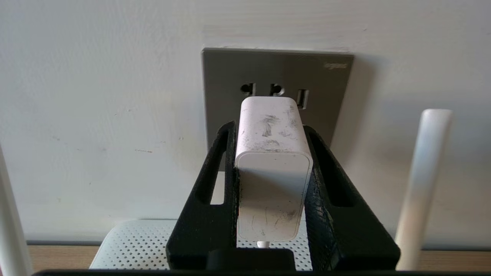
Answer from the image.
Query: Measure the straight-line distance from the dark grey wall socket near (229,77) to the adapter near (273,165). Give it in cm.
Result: 7.6 cm.
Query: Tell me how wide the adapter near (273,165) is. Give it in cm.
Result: 2.8 cm.
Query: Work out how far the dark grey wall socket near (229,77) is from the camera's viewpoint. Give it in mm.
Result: 150 mm.
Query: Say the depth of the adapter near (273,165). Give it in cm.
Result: 9.4 cm.
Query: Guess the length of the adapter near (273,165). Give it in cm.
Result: 6.9 cm.
